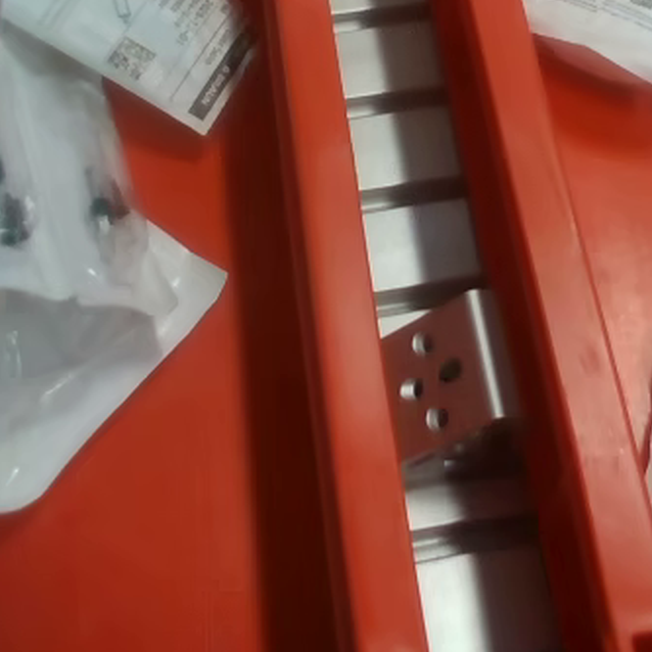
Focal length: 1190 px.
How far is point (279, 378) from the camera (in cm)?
37.9
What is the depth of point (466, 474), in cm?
36.8
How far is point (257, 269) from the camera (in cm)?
39.8
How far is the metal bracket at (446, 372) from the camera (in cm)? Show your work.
True size ~ 4.2 cm
Endpoints: (433, 310), (464, 450)
Size in the image = sqrt((464 - 433)**2 + (450 - 310)**2) = 143 px
Depth = focal length * true size / size in the image = 1190 * 4.2 / 143 = 35.0 cm
